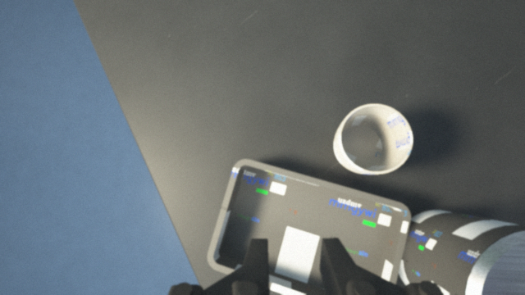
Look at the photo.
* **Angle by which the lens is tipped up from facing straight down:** 10°
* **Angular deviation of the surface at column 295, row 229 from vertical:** 90°
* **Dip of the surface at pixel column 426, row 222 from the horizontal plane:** 90°
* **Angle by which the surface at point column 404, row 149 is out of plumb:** 1°
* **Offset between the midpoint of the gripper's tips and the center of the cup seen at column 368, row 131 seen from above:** 80 mm
